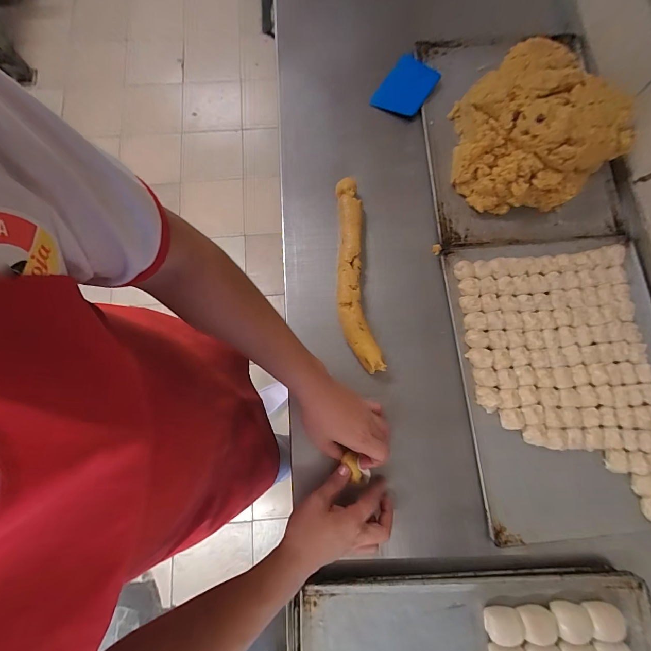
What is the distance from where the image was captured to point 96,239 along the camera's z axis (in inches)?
8.60

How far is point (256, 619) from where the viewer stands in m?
0.310

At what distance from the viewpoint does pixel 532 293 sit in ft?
1.726

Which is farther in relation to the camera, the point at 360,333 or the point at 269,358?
the point at 360,333

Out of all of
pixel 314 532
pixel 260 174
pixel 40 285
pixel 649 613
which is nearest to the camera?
pixel 40 285

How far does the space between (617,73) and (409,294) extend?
573 mm

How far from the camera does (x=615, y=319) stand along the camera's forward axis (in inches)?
20.45

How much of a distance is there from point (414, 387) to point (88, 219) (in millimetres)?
459

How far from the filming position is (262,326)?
0.372 meters

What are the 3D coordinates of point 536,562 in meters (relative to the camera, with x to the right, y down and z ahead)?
(0.297, 0.333, 0.444)

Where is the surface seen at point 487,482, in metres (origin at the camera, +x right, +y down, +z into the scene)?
(0.242, 0.235, 0.473)

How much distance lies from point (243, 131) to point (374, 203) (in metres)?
1.404

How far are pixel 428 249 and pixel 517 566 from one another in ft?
1.616

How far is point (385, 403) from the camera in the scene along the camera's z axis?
0.506 meters

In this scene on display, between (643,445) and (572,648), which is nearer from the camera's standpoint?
(572,648)

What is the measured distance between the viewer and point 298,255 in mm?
569

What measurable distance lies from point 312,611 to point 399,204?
2.085 ft

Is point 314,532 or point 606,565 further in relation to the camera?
point 606,565

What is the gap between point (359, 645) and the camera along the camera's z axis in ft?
1.324

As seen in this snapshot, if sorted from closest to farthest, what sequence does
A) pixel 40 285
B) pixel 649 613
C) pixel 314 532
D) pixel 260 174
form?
1. pixel 40 285
2. pixel 314 532
3. pixel 649 613
4. pixel 260 174

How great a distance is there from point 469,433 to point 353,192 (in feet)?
1.443

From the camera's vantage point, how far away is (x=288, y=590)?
1.093 feet

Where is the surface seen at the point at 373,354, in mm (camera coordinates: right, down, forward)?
(73, 44, 481)
